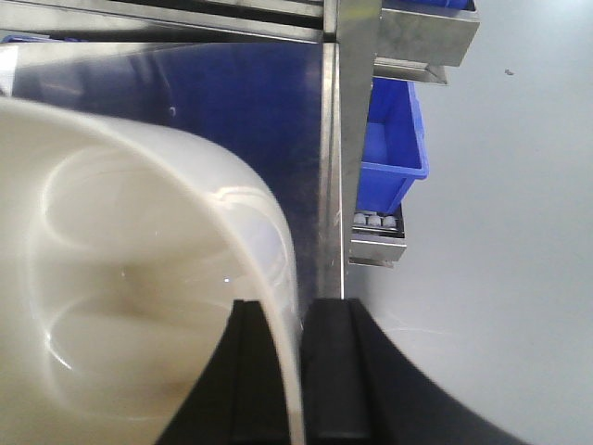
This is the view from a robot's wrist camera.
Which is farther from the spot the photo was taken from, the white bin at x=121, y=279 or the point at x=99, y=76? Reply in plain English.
Looks like the point at x=99, y=76.

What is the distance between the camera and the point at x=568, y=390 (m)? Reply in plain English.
That's 1.041 m.

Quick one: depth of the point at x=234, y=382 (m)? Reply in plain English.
0.082 m, roughly.

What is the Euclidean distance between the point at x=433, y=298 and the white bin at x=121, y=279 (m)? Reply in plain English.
Close to 1.098 m.

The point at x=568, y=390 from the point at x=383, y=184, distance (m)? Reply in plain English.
Best guess: 0.632 m.

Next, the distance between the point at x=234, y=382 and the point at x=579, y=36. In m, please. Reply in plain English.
Best guess: 2.293 m.

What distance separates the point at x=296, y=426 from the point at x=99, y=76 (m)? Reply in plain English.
They're about 0.528 m apart.

